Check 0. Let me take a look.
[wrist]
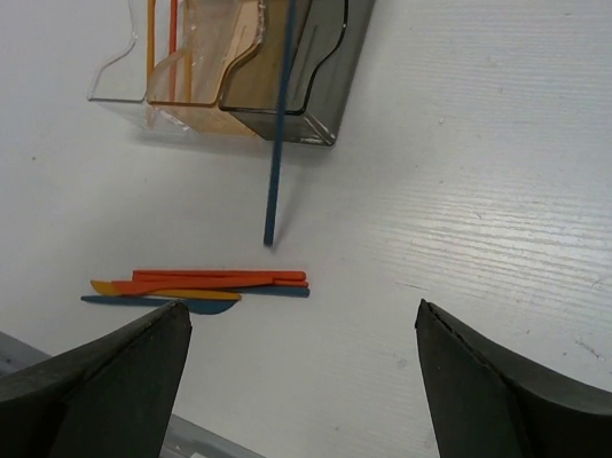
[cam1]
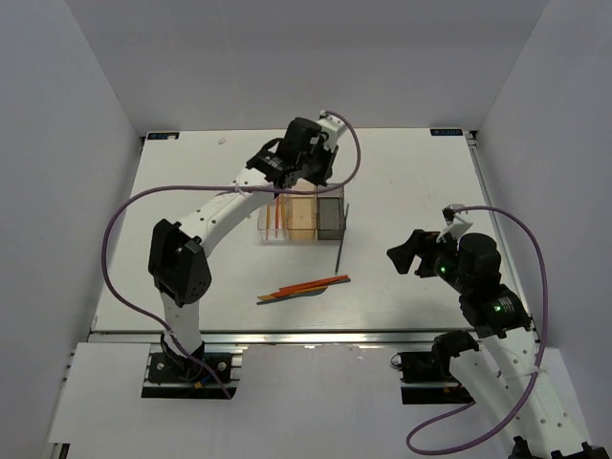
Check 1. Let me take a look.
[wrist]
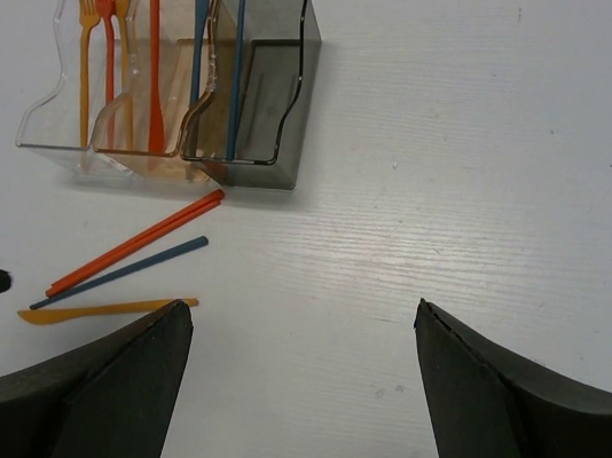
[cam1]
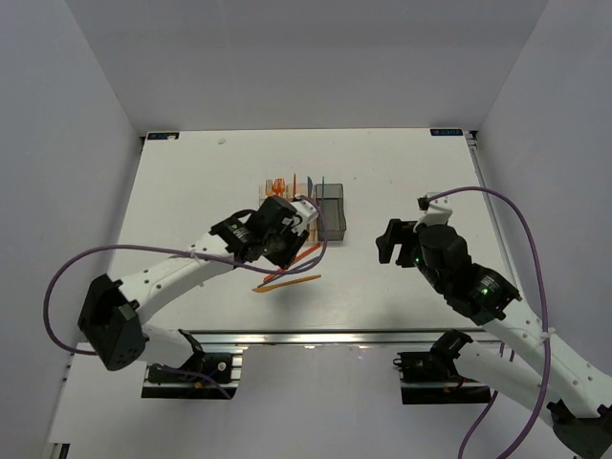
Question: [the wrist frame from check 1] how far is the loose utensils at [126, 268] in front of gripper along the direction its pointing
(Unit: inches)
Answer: That'd be 6.8 inches.

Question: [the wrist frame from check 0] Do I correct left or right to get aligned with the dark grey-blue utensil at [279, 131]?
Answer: Should be left.

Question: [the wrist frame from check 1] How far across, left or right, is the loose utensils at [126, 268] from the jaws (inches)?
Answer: Roughly 6.8 inches to the left.

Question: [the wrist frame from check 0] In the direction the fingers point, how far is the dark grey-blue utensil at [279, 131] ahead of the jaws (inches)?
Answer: Roughly 9.1 inches ahead of the tips.

